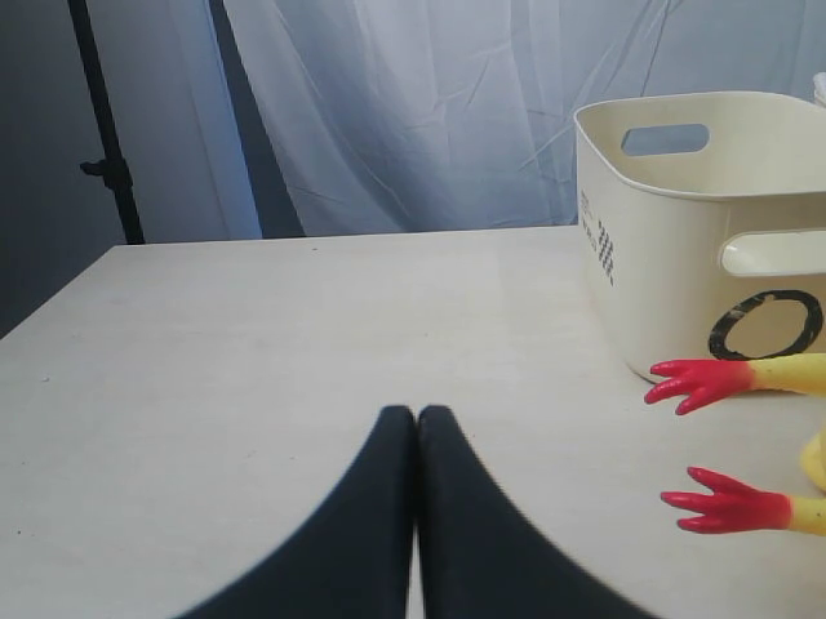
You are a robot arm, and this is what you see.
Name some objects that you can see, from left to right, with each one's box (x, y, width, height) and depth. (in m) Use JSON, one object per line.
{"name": "black tripod stand", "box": [68, 0, 77, 245], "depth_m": 0.787}
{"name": "cream plastic bin", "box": [576, 92, 250, 288], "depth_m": 0.357}
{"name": "yellow rubber chicken", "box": [645, 353, 181, 182], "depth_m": 0.248}

